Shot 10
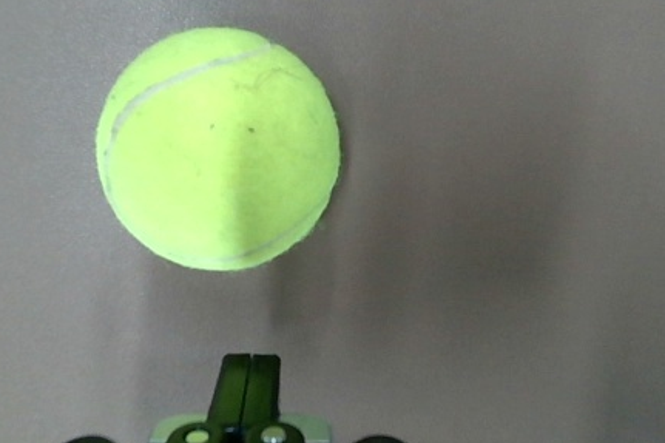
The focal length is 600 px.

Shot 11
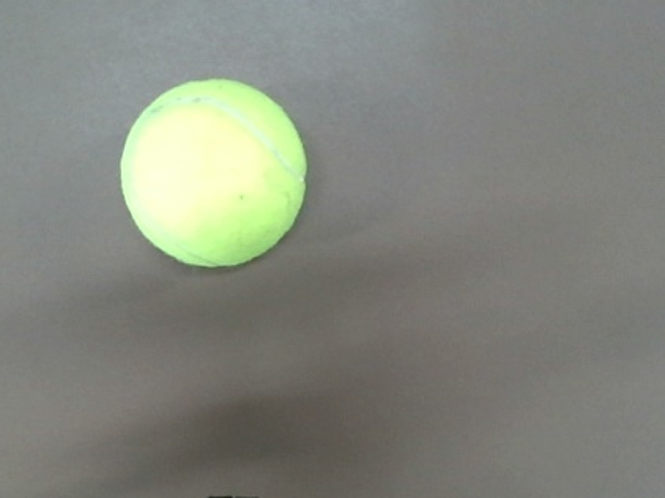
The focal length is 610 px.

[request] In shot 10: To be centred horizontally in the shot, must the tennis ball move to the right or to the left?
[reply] right
